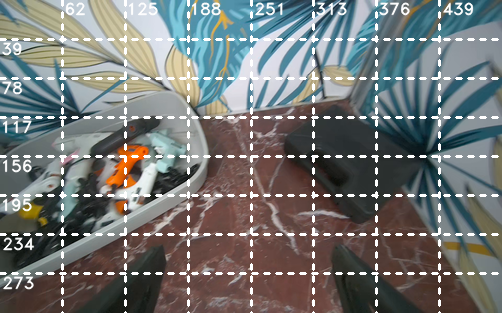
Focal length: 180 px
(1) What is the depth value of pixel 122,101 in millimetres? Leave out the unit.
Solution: 537
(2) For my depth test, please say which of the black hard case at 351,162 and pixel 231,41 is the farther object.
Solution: pixel 231,41
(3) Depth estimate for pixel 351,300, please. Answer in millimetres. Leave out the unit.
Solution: 81
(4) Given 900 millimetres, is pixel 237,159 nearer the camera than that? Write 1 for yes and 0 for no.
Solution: 1
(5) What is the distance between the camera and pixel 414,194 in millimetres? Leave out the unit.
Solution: 440
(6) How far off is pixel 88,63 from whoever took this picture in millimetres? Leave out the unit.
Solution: 447
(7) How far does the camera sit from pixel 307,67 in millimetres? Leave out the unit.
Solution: 523
